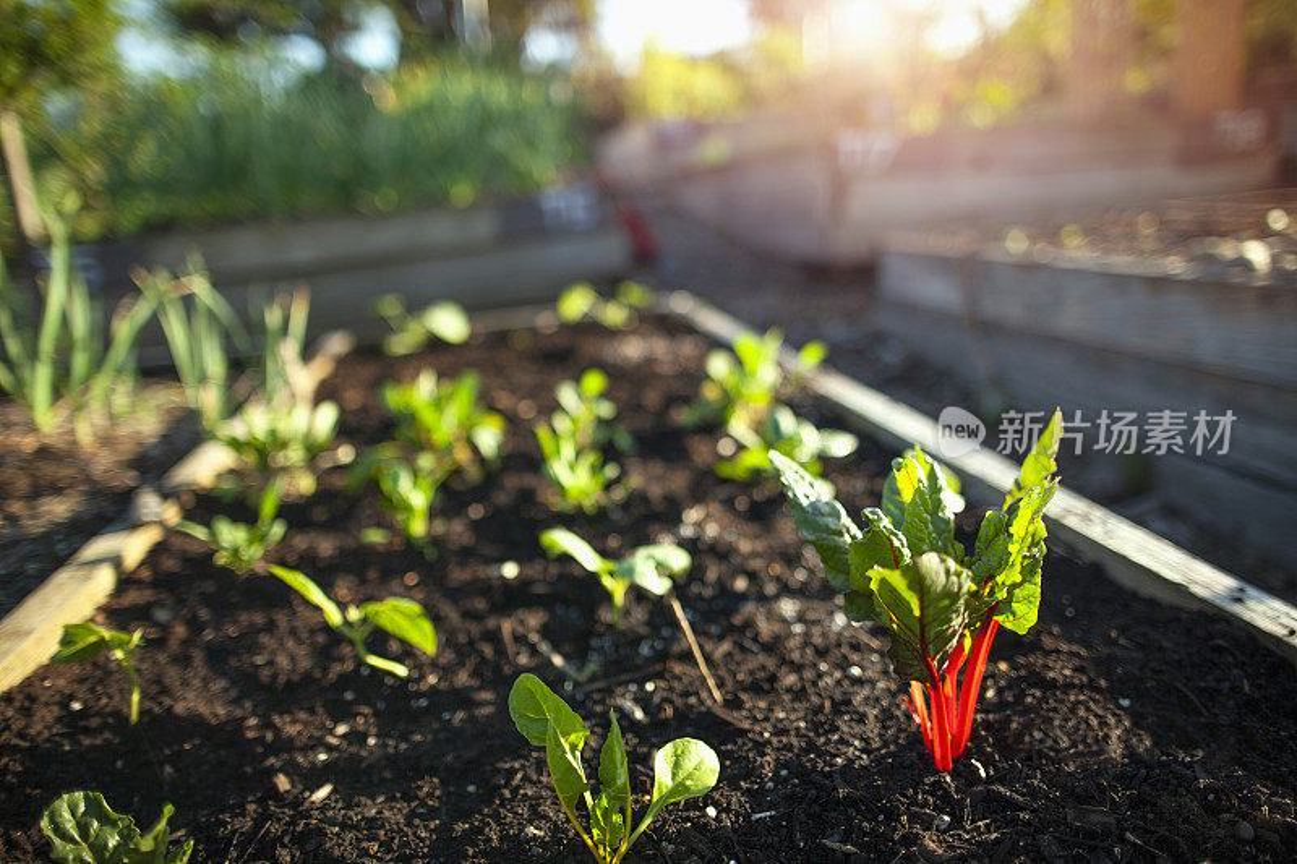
<question>How far back from the lens is the green leaf located at (819, 519) in mm?</question>
<answer>I'd say 461 mm.</answer>
